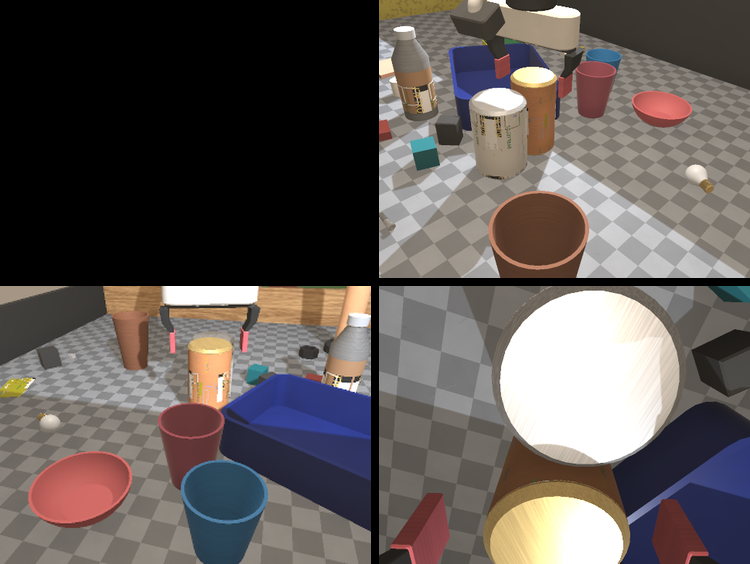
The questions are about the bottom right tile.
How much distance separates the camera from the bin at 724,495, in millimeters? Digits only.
260
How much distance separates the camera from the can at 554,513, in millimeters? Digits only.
111
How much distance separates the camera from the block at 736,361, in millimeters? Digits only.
168
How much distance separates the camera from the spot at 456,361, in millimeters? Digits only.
205
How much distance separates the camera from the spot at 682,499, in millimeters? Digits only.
261
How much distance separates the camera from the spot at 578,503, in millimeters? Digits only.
109
